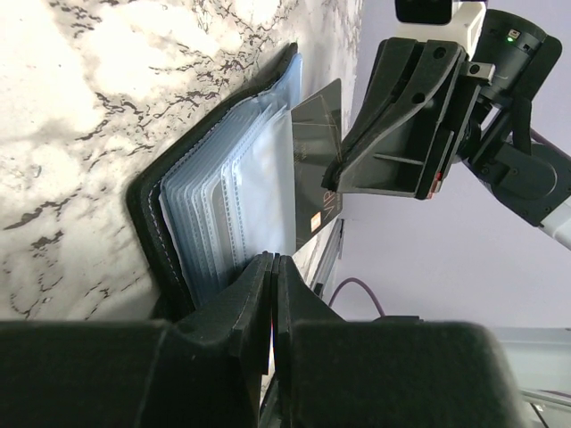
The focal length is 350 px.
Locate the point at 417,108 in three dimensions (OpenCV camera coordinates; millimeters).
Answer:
(79, -68, 214)

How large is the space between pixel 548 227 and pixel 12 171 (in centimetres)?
36.2

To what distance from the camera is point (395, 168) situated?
242 mm

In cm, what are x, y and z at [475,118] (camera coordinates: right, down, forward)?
(16.1, -8.6, 29.8)

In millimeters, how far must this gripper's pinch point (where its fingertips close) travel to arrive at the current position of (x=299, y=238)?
61

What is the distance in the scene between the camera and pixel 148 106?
3.73 inches

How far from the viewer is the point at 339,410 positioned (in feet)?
0.094

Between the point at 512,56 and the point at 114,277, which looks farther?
the point at 512,56

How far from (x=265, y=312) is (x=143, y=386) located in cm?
5.6

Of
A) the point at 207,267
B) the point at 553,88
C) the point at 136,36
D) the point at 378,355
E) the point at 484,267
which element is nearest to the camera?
the point at 378,355

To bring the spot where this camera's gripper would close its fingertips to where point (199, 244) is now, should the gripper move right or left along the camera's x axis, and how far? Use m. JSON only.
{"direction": "left", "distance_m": 0.022}

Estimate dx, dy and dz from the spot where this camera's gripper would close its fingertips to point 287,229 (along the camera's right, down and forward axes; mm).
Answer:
(6, -13, 38)

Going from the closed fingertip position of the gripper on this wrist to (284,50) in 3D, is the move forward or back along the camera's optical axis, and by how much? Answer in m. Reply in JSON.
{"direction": "forward", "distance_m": 0.047}

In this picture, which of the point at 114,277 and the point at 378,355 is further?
the point at 114,277

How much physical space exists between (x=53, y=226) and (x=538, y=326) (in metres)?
0.837

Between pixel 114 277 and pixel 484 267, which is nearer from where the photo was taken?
pixel 114 277

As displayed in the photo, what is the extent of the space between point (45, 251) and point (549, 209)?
1.144 feet

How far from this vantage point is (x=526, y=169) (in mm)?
280

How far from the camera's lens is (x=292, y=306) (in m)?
0.087

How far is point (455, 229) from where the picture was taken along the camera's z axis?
2.122 ft

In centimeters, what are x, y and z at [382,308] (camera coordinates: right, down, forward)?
(20.3, 19.7, 75.7)

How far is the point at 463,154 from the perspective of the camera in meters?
0.305

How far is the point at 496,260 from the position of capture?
65.0cm

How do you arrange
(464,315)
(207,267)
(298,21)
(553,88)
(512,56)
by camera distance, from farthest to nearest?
1. (464,315)
2. (553,88)
3. (512,56)
4. (298,21)
5. (207,267)

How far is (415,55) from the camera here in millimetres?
231

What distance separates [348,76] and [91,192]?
0.455 metres

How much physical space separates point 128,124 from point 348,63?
0.424 meters
